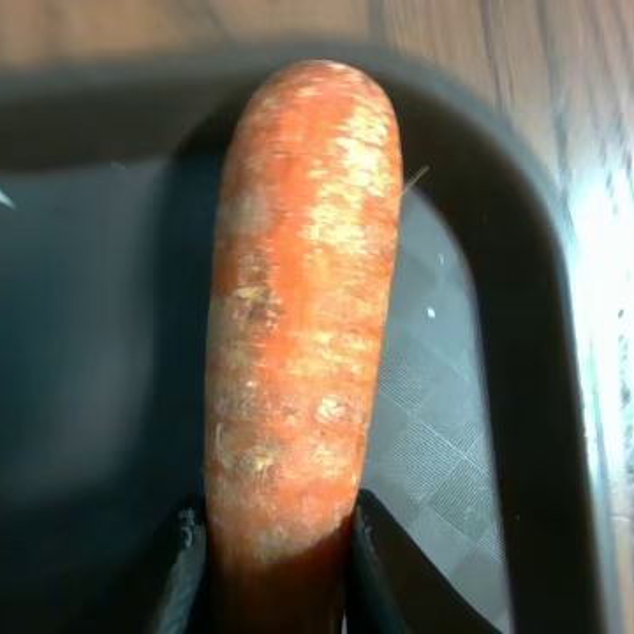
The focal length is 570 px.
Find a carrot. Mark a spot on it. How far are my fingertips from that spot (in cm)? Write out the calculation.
Where the fingertips would meet: pixel (264, 520), depth ≈ 9.5 cm
Carrot: pixel (307, 222), depth ≈ 7.7 cm
Forward = object depth - fingertip depth = 7.7 - 9.5 = -1.8 cm
Right of the fingertips ≈ 0.6 cm
Down from the fingertips ≈ -4.7 cm
Distance = sqrt(forward^2 + right^2 + down^2) = sqrt((-1.8)^2 + 0.6^2 + (-4.7)^2) = 5.1 cm
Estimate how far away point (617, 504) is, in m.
0.114
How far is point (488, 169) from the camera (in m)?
0.101
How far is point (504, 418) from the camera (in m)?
0.110
